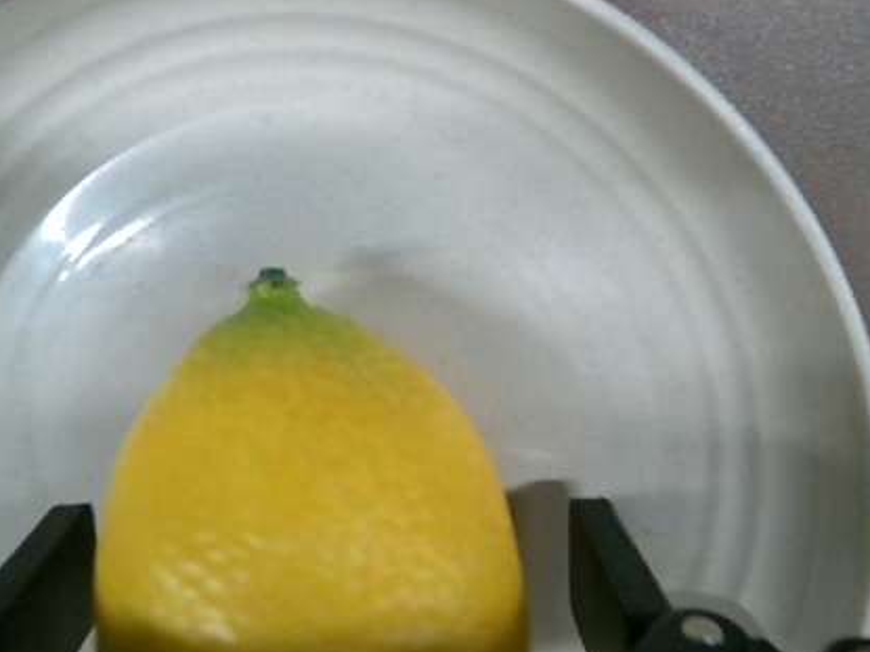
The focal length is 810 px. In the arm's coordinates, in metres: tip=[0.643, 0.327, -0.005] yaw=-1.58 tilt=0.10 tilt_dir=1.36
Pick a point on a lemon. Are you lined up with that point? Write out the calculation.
Lemon: at (307, 558)
Going straight down, the gripper lands at: (335, 510)
Error right in the image ≈ 0.007 m (measured parallel to the ground, though from here the point appears left of the landing spot)
Error up in the image ≈ 0.023 m (measured parallel to the ground, though from here the point appears below the landing spot)
Image right, in the arm's axes = (cos(yaw), sin(yaw)) = (cos(-1.58), sin(-1.58)) = (-0.009, -1.000)
Image up, in the arm's axes = (-sin(yaw), cos(yaw)) = (1.000, -0.009)
Move = error right × image right + error up × image up = 0.007 × (-0.009, -1.000) + 0.023 × (1.000, -0.009) = (0.023, -0.007) m
New position = tip + move = (0.643, 0.327) + (0.023, -0.007) = (0.666, 0.320) m
Distance to move = √(0.023² + (-0.007)²) = 0.024 m
Lined up (within 0.02 m)? 0.024 ≥ 0.02, so no
